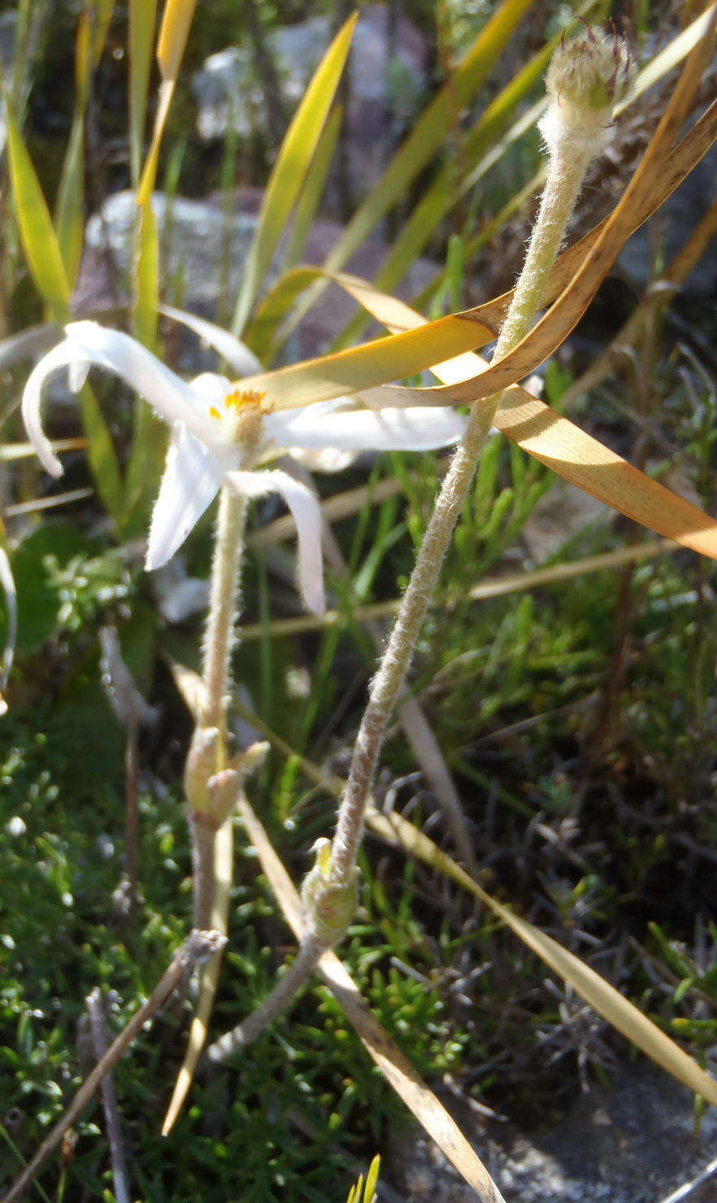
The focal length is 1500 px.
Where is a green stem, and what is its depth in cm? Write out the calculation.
Location: (218, 679)
Edges: (200, 925), (228, 488)
Size in pixels = sqrt((228 - 200)^2 + (925 - 488)^2) = 438 px
Actual size ≈ 7.2 cm
Depth = focal length * actual size / size in pixels = 1500 * 7.2 / 438 = 24.7 cm
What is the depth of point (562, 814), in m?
0.325
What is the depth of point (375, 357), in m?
0.204
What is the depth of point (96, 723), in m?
0.333
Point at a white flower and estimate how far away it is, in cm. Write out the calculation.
Location: (228, 440)
Edges: (27, 390), (456, 440)
Size in pixels = sqrt((456 - 27)^2 + (440 - 390)^2) = 432 px
Actual size ≈ 6.7 cm
Depth = focal length * actual size / size in pixels = 1500 * 6.7 / 432 = 23.3 cm
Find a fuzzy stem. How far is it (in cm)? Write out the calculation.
Location: (426, 579)
Edges: (223, 1055), (584, 145)
Size in pixels = sqrt((584 - 223)^2 + (1055 - 145)^2) = 979 px
Actual size ≈ 13.3 cm
Depth = focal length * actual size / size in pixels = 1500 * 13.3 / 979 = 20.4 cm
